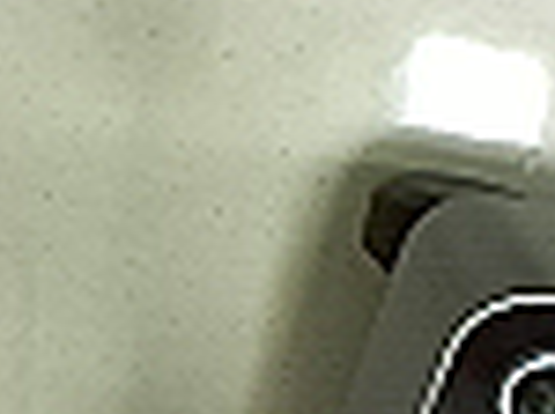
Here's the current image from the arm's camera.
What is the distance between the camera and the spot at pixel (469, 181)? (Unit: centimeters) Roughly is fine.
That's 63 centimeters.

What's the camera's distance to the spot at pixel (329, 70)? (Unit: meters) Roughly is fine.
The camera is 0.62 meters from the spot at pixel (329, 70).

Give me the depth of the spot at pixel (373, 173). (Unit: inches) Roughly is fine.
Somewhere near 25 inches.

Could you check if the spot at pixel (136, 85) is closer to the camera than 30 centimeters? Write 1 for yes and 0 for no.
0

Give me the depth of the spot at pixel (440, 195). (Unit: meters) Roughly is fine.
Somewhere near 0.52 meters.

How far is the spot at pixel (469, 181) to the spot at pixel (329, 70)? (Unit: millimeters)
Somewhere around 161 millimeters.

